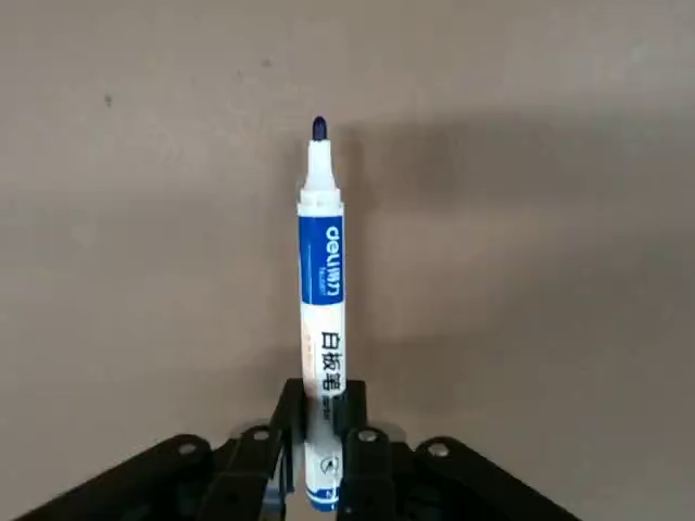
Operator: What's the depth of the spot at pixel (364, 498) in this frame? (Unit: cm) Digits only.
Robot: 7.8
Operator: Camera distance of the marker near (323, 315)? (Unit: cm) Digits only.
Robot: 12.9
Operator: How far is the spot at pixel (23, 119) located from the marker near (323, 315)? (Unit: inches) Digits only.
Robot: 5.0
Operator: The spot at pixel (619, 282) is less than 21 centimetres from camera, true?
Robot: Yep
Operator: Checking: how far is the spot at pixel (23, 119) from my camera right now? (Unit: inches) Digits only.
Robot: 5.8
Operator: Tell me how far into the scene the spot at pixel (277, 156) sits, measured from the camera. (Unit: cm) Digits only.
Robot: 14.7
